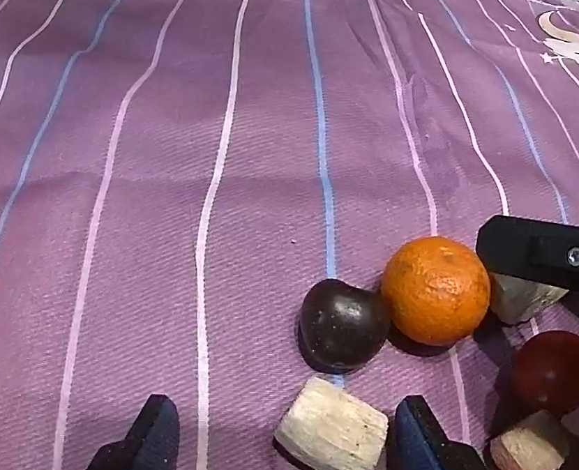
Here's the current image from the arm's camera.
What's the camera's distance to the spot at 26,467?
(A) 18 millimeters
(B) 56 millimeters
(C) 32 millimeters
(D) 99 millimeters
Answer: D
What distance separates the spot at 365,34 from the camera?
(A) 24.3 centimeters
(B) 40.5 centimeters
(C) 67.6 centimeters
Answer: A
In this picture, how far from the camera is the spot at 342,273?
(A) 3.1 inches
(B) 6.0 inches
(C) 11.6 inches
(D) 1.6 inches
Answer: B
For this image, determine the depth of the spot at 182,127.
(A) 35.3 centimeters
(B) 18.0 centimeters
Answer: B
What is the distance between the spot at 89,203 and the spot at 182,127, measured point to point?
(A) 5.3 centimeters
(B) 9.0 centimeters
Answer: A
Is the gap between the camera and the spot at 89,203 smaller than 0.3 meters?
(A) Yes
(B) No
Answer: A
